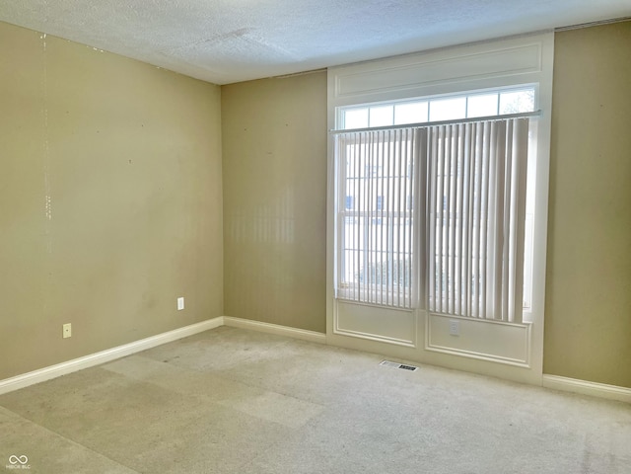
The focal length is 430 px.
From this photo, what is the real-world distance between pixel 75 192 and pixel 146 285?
1066mm

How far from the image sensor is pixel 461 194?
336 cm

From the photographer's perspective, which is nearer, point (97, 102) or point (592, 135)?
point (592, 135)

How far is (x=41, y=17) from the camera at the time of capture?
2891 mm

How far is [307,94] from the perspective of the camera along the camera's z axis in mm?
4168

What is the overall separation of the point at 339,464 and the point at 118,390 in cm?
179

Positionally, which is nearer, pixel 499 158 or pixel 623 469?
pixel 623 469

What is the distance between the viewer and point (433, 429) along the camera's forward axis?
2.57m

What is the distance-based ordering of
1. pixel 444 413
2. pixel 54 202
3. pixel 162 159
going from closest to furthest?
pixel 444 413
pixel 54 202
pixel 162 159

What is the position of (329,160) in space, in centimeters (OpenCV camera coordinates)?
(14, -72, 403)

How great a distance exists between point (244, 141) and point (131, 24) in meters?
1.73

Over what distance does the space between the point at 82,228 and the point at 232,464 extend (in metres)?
2.32

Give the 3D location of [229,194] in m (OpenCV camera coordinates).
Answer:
(-0.96, -0.48, 4.75)

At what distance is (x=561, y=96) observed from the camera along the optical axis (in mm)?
3064

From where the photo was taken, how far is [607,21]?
9.47ft

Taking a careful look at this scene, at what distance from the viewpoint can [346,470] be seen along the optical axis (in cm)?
215

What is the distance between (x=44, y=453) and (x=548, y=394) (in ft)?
10.6

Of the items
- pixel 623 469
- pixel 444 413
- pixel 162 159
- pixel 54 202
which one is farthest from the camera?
pixel 162 159

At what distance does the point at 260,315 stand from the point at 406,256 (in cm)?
181

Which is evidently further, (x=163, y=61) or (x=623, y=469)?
(x=163, y=61)

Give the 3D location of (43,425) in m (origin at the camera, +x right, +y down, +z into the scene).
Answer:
(-1.64, 1.13, 2.57)

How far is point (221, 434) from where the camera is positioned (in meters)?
2.48

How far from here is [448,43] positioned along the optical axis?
3379 mm
